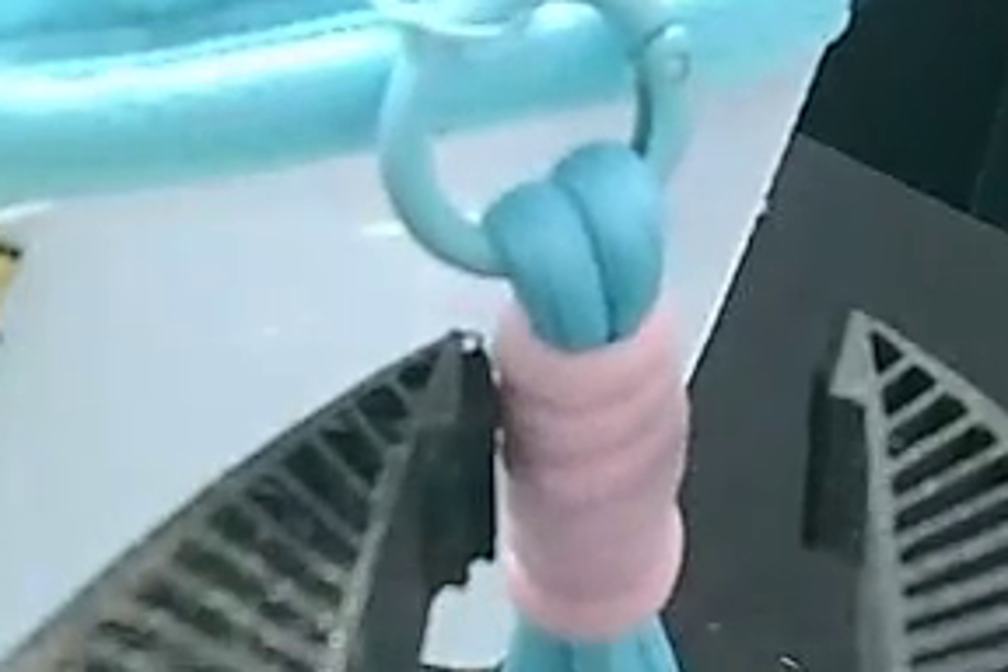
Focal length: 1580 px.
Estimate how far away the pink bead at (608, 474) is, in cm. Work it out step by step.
Real size ≈ 1.4 cm
Edge pixels: (509, 474), (680, 474)
Size in pixels = 680 - 509 = 171 px
Depth = focal length · real size / size in pixels = 1580 · 1.4 / 171 = 12.9 cm
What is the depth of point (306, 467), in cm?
11.1
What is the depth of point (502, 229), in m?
0.126
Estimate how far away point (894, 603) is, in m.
0.098
